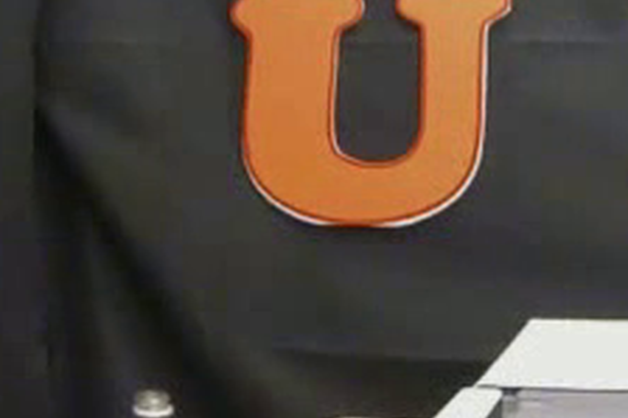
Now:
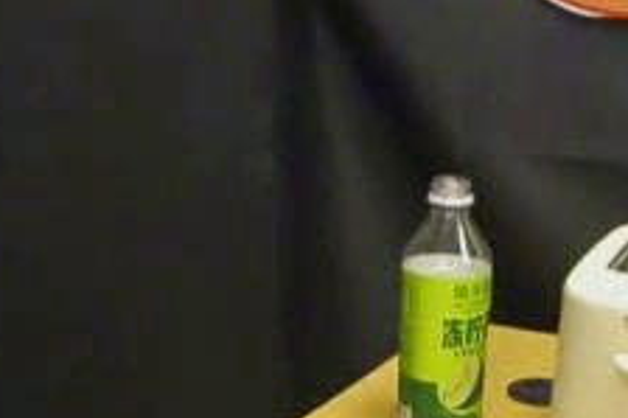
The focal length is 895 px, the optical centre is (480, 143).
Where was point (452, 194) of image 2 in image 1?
[153, 407]
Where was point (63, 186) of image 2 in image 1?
out of view
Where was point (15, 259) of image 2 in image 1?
out of view
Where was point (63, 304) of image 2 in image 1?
out of view
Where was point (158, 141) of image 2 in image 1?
out of view
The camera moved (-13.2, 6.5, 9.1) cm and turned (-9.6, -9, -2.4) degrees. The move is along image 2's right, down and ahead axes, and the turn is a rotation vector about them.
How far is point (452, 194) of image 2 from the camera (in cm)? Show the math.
Match in image 1: (153, 407)
Lens distortion: too large to triangulate
Depth by eye ≈ 56.3 cm
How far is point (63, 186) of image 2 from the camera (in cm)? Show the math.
Match in image 1: out of view, so can't triangulate
Depth by eye ≈ 71.6 cm
